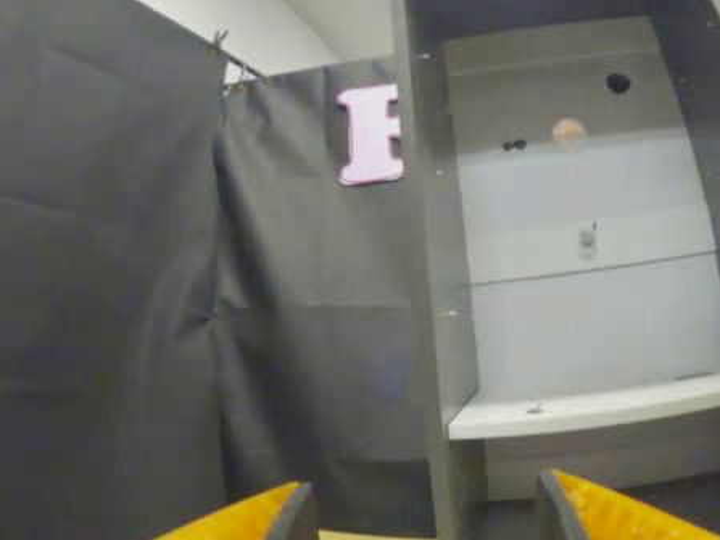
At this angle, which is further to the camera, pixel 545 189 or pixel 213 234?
pixel 213 234

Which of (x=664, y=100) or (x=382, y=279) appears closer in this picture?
(x=664, y=100)

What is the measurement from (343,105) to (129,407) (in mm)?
1061

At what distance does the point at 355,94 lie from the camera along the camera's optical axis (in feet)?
4.614

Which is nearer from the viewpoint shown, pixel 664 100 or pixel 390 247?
pixel 664 100

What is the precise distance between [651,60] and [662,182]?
0.251 meters

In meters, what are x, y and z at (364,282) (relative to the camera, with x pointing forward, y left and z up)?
(1.198, -0.011, -0.035)

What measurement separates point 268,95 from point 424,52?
934 millimetres

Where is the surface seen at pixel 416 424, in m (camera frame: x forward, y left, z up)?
(1.087, -0.117, -0.390)

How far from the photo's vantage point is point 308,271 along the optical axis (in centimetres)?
123.9

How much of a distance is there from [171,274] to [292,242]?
31.8cm

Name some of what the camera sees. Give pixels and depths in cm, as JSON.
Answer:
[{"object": "open grey cabinet", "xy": [588, 271], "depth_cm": 69.0}]

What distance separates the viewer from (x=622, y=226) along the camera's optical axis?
0.682 m

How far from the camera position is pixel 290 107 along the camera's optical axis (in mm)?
1409

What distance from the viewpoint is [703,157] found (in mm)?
609

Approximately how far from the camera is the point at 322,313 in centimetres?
120.3

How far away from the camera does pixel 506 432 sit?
1.420ft

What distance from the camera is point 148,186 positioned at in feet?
3.976
